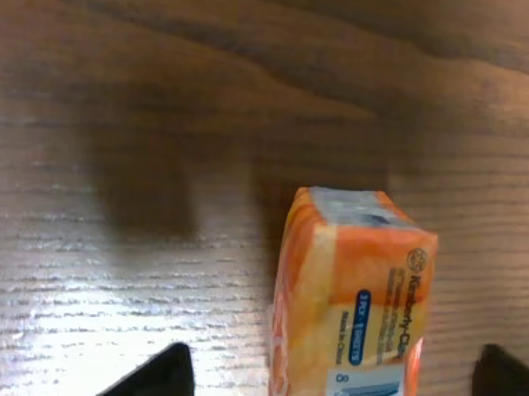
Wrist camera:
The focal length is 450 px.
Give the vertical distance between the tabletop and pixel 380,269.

Its height is 5.2 cm.

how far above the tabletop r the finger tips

I'd estimate 4.1 cm.

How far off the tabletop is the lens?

The camera is at 12.3 cm.

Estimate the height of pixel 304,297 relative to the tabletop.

Its height is 4.6 cm.

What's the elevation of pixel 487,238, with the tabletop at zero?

Its height is 0.0 cm.

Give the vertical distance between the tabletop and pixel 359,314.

Its height is 5.2 cm.

